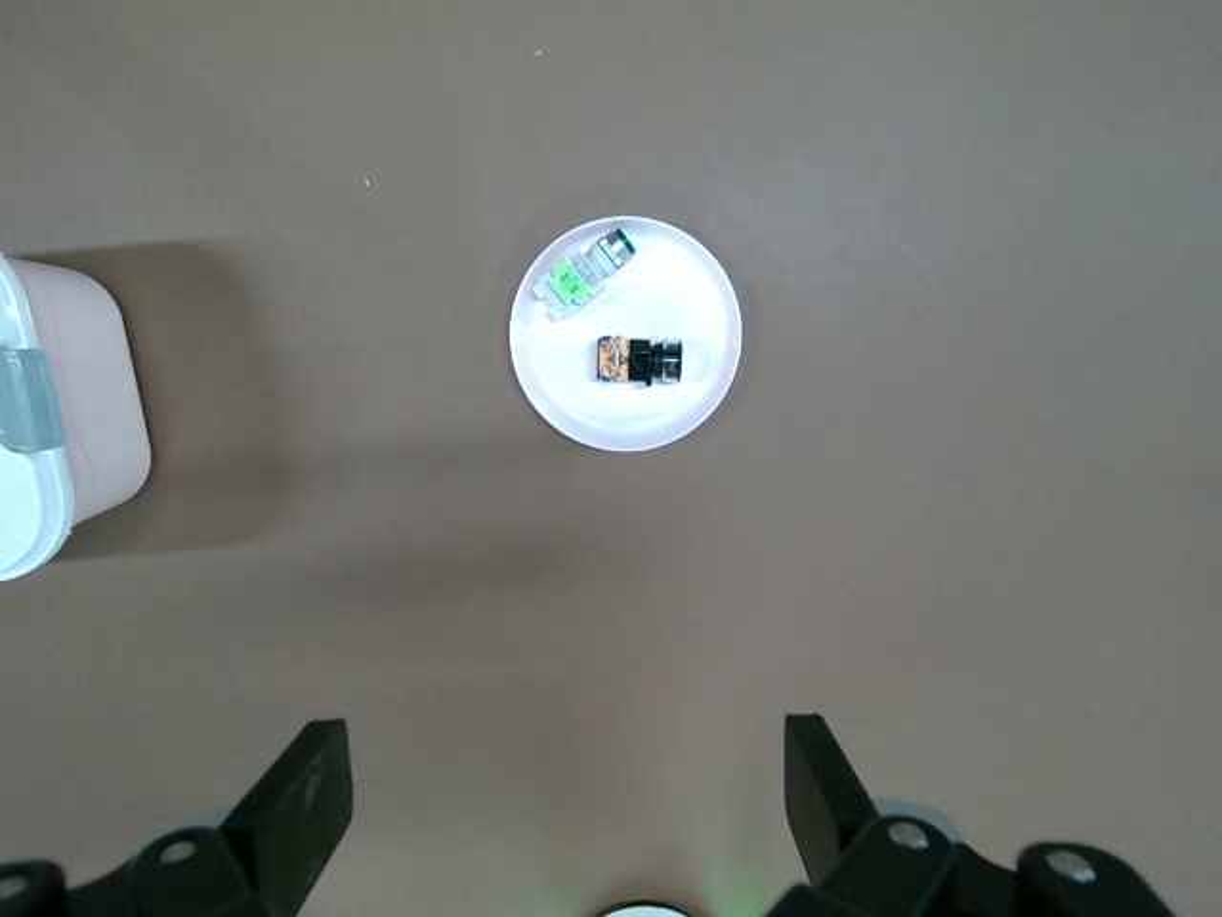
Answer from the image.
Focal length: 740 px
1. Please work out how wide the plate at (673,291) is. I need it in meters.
It's about 0.183 m across.
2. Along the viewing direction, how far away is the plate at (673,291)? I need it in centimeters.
Approximately 59.3 cm.
